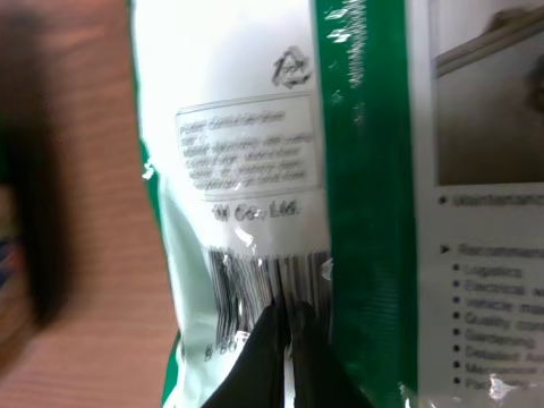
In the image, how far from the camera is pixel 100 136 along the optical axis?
0.120 m

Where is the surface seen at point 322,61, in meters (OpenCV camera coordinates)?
(0.012, -0.035, 0.089)

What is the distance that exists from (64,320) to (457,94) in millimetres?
143

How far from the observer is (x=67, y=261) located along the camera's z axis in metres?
0.129

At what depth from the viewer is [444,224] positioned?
0.087m

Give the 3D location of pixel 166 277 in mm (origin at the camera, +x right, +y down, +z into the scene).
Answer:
(-33, 23, 117)

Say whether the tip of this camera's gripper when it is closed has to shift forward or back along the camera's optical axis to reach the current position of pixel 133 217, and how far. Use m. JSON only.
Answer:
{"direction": "forward", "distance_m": 0.024}

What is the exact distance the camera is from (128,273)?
0.121 meters

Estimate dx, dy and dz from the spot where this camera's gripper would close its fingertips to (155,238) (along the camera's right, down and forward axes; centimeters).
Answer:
(-3.9, -2.3, 2.2)

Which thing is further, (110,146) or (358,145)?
(110,146)

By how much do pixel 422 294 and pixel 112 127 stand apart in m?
0.103

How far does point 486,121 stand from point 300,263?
0.182 feet

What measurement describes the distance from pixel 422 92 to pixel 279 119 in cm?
3.5

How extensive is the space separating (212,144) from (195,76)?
0.018 m

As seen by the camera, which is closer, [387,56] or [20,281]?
[387,56]

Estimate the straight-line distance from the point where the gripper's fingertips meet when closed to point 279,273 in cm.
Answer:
1.6

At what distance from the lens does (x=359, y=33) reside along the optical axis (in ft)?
0.284

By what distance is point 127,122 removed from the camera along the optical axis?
0.116m

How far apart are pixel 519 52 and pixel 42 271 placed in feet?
0.519

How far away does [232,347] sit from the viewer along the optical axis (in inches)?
4.12

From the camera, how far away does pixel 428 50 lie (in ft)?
0.275

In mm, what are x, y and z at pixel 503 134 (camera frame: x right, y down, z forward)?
(54, -16, 83)

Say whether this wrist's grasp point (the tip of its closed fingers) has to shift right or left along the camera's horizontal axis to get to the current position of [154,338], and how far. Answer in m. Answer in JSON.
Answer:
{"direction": "left", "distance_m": 0.041}

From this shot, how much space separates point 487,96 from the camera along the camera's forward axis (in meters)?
0.082

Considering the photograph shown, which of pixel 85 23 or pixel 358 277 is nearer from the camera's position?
pixel 358 277
